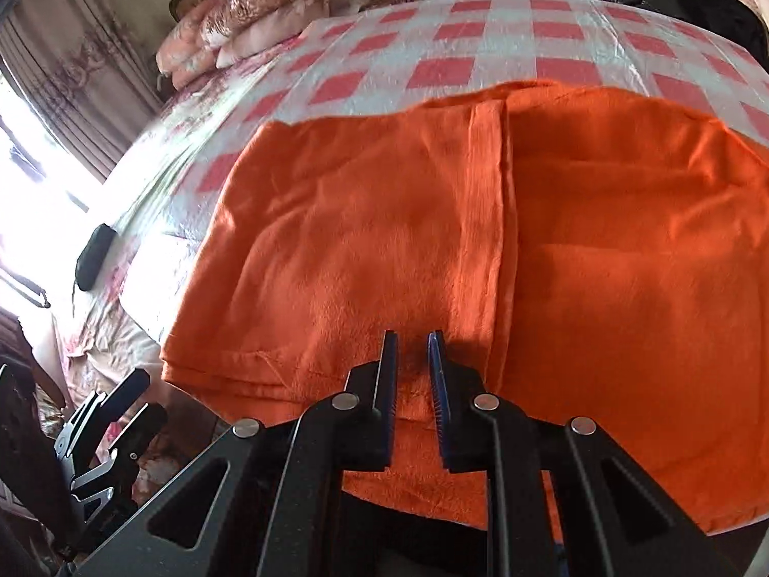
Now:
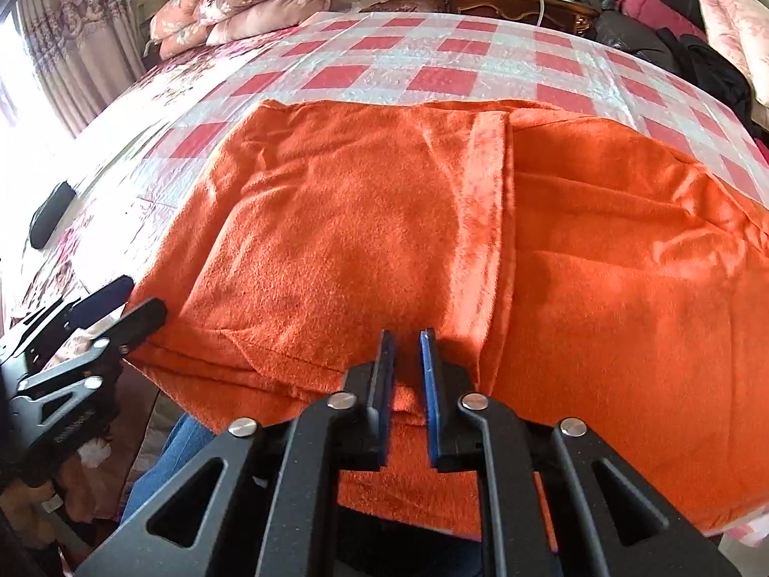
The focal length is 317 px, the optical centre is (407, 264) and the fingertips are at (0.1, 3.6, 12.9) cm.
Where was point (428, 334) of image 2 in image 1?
[436, 336]
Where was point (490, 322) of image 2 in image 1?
[494, 323]
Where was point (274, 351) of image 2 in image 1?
[300, 368]
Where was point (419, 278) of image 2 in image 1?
[424, 286]
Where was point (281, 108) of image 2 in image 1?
[286, 131]
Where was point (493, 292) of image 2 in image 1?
[495, 294]
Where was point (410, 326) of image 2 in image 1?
[417, 331]
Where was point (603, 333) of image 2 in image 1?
[614, 324]
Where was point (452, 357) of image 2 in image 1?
[461, 359]
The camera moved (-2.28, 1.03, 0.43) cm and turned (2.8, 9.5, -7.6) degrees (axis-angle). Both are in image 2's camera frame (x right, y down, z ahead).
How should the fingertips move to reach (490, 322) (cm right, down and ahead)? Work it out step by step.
In image 1: (494, 323)
Lens distortion: small
Corrected for the turn = (494, 323) rotated by (-2.8, -9.5, 7.6) degrees = (431, 345)
Parallax in x = 431 − 490 = -59 px
Pixels from centre = 431 − 407 = 24 px
Depth = (focal length × move right − pixels from centre × move ahead) / parallax = (317 × (-2.28) − 24 × 0.43) / (-59) = (-722.76 − 10.32) / (-59) = -733.08 / (-59) = 12.4 cm
Right of the camera ≈ 3.4 cm
Down from the camera ≈ 2.3 cm
Offset = (right, down, depth) − fingertips = (3.4, 2.3, 12.4) − (0.1, 3.6, 12.9) = (3.3, -1.3, -0.5) cm
Would the fingertips close on that exact spot? maybe
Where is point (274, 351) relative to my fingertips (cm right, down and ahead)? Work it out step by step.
In image 1: (300, 368)
Lens distortion: small
Corrected for the turn = (300, 368) rotated by (-2.8, -9.5, 7.6) degrees = (219, 374)
Parallax in x = 219 − 274 = -55 px
Pixels from centre = 219 − 407 = -188 px
Depth = (focal length × move right − pixels from centre × move ahead) / parallax = (317 × (-2.28) − (-188) × 0.43) / (-55) = (-722.76 − (-80.84)) / (-55) = -641.92 / (-55) = 11.7 cm
Right of the camera ≈ -5.4 cm
Down from the camera ≈ 3.5 cm
Offset = (right, down, depth) − fingertips = (-5.4, 3.5, 11.7) − (0.1, 3.6, 12.9) = (-5.5, -0.1, -1.2) cm
Would the fingertips close on that exact spot? no
